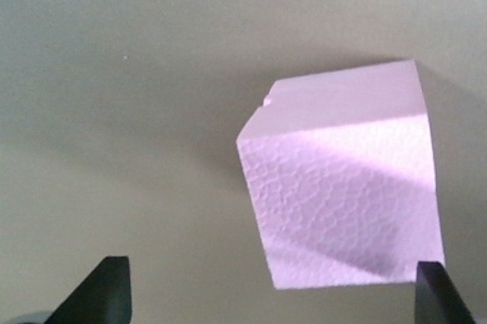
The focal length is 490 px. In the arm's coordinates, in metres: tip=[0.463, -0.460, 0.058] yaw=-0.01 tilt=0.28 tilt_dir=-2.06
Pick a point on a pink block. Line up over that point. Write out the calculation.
Pink block: at (334, 146)
Going straight down, the gripper lands at: (273, 285)
Gap right in the picture ≈ 0.021 m
Gap up in the picture ≈ 0.053 m
Picture right, in the arm's axes = (cos(yaw), sin(yaw)) = (cos(-0.01), sin(-0.01)) = (1.000, -0.010)
Picture up, in the arm's axes = (-sin(yaw), cos(yaw)) = (0.010, 1.000)
Move = gap right × picture right + gap up × picture up = 0.021 × (1.000, -0.010) + 0.053 × (0.010, 1.000) = (0.022, 0.053) m
New position = tip + move = (0.463, -0.460) + (0.022, 0.053) = (0.485, -0.407) m
Length of the move = √(0.022² + 0.053²) = 0.057 m
Lined up before the move (within 0.02 m)? 0.057 ≥ 0.02, so no
